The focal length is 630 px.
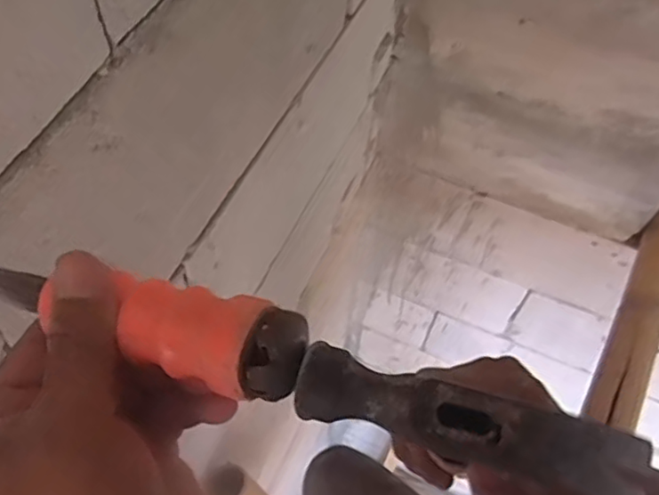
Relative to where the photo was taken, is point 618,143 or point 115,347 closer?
point 115,347

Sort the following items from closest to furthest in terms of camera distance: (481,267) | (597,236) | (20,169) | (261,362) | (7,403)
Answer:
(261,362) → (7,403) → (20,169) → (597,236) → (481,267)

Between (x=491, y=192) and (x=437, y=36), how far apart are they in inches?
11.28

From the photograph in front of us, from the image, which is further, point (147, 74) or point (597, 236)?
point (597, 236)

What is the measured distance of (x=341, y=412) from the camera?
7.68 inches

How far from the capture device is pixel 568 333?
1.23 m

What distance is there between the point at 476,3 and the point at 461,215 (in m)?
0.39

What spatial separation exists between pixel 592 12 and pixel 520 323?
2.186ft

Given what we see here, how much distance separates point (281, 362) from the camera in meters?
0.19

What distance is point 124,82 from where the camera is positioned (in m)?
0.35

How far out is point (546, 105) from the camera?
888 millimetres

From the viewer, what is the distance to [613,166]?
913 millimetres

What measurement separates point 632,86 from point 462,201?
339mm

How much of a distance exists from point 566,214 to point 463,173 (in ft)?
0.56

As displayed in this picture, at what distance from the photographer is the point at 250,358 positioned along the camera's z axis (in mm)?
192

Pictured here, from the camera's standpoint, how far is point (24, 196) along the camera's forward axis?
0.30 m

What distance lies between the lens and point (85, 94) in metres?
0.33

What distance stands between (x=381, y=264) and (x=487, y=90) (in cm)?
48.5

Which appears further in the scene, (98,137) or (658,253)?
(658,253)

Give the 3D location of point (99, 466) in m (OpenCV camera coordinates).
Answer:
(-0.073, 0.070, 0.191)

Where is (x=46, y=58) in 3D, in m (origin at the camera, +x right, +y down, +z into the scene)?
(-0.131, -0.087, 0.287)

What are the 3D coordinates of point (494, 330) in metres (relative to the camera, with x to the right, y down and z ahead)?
(0.342, 0.176, 1.331)

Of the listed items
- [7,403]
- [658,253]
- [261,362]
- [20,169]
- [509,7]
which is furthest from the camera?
[658,253]
